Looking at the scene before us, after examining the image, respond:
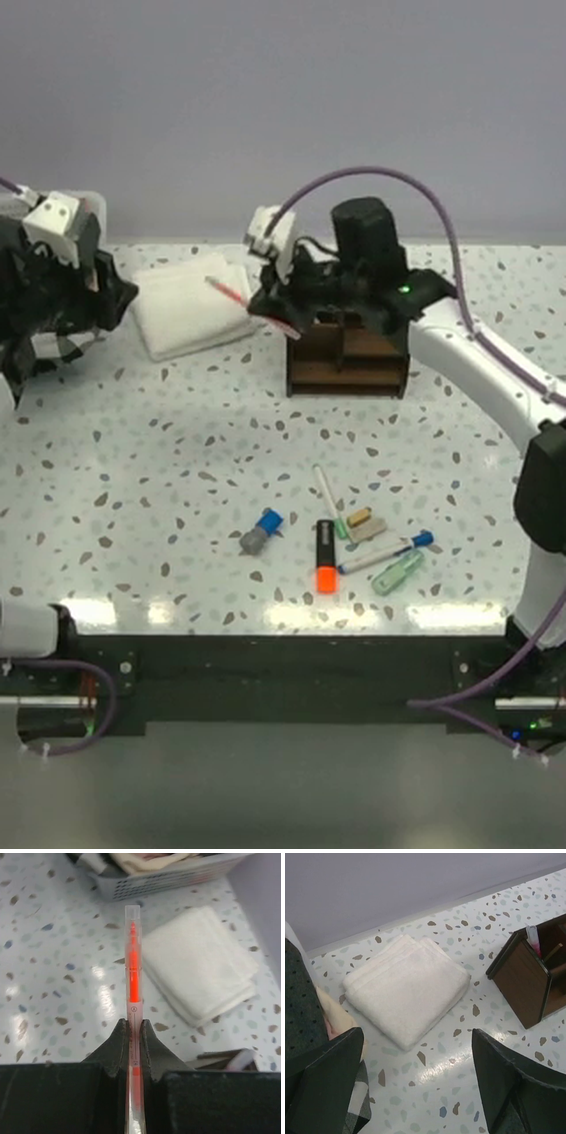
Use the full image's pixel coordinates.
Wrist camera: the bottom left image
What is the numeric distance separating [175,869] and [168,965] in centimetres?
15.0

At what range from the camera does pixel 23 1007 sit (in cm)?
36.5

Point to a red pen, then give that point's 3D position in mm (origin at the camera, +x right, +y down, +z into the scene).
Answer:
(132, 970), at (-4, -14, 138)

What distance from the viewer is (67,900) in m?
0.440

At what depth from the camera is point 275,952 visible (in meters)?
0.486

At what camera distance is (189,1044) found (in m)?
0.389

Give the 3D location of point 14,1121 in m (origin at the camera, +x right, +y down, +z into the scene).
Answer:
(-0.016, 0.017, 0.029)

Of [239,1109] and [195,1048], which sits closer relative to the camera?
[239,1109]

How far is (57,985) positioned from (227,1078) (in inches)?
15.12

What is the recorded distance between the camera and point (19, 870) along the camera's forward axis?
0.445 metres

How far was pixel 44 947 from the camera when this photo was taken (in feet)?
1.322

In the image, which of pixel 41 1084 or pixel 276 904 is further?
pixel 276 904

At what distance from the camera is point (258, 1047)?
40.7 cm

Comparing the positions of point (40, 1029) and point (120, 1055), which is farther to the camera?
point (40, 1029)

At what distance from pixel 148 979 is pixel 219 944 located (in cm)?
14.8

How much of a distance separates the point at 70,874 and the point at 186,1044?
398 mm

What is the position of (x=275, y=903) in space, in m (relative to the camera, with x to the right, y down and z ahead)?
(0.268, -0.180, 0.461)

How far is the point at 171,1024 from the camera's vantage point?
395mm
